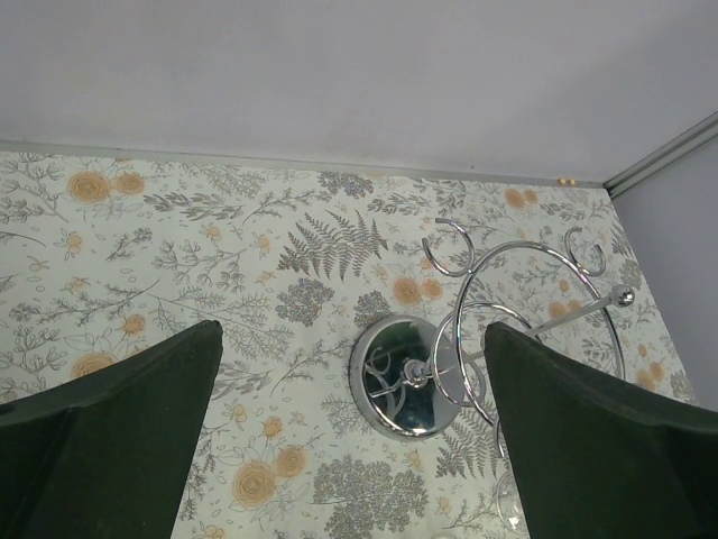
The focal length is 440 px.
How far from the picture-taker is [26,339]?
1.291 ft

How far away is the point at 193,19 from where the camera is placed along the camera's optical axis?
1.230ft

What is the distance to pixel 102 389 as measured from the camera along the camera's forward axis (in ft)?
0.287

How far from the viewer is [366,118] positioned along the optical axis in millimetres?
546

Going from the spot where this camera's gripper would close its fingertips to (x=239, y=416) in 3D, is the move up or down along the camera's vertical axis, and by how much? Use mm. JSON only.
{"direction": "down", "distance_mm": 123}

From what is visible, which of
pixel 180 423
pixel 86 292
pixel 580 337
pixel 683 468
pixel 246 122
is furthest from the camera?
pixel 580 337

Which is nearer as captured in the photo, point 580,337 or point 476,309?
point 476,309

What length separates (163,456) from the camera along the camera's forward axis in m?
0.106

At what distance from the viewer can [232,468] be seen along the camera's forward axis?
41.7 centimetres

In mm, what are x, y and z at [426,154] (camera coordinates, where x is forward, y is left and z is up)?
(653, -97, 181)

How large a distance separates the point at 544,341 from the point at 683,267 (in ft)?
1.168

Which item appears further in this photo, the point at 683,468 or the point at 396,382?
the point at 396,382

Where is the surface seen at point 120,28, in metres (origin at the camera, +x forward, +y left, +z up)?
(0.368, 0.206, 0.211)

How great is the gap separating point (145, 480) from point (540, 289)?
2.165ft

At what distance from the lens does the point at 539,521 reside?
0.348ft

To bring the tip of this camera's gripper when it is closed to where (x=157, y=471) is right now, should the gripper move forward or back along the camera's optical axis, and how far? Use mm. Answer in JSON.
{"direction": "back", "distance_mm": 46}

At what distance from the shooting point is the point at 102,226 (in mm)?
458

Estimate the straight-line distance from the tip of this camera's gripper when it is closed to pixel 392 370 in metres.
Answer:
0.364

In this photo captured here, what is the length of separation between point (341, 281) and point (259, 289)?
10.2 cm

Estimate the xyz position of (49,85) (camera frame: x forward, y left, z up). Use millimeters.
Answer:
(409, 296, 179)

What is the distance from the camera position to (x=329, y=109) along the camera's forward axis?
1.694ft

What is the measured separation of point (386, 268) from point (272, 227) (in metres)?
0.156

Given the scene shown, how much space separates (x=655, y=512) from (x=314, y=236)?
50.6 cm

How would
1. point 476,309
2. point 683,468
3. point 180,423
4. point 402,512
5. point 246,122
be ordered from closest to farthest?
point 683,468 → point 180,423 → point 402,512 → point 246,122 → point 476,309

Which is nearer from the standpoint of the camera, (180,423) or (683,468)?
(683,468)

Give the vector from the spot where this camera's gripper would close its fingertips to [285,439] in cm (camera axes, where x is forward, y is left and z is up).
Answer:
(29.7, 7.5, -15.0)
